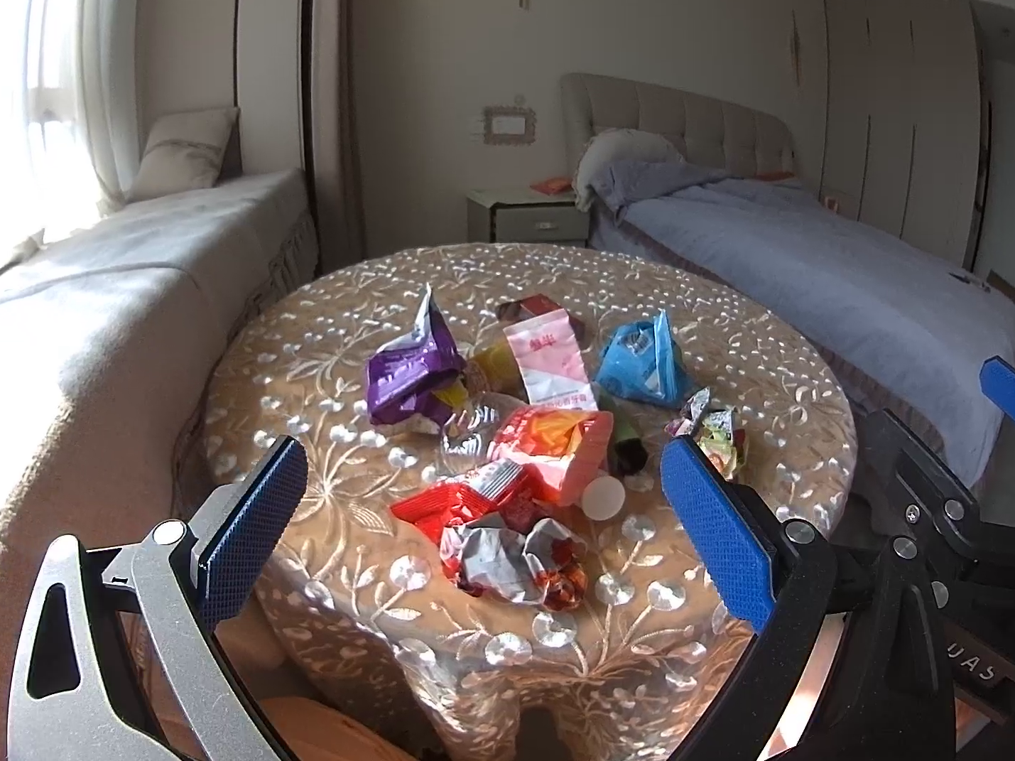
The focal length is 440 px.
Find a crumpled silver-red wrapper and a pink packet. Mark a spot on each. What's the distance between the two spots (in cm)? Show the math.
Crumpled silver-red wrapper: pixel (515, 562), depth ≈ 19.5 cm
Pink packet: pixel (550, 366), depth ≈ 31.3 cm
Offset in the image plane ≈ 9.4 cm
Depth offset = 31.3 - 19.5 = 11.8 cm
Straight-line distance = sqrt(offset in the image plane^2 + depth offset^2) = sqrt(9.4^2 + 11.8^2) = 15.1 cm
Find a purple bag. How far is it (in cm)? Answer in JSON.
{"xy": [412, 370], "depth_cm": 31.2}
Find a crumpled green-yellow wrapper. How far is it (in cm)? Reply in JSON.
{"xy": [717, 434], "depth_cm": 27.1}
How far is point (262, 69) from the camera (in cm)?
125.1
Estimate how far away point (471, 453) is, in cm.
27.2
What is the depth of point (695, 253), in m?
1.321
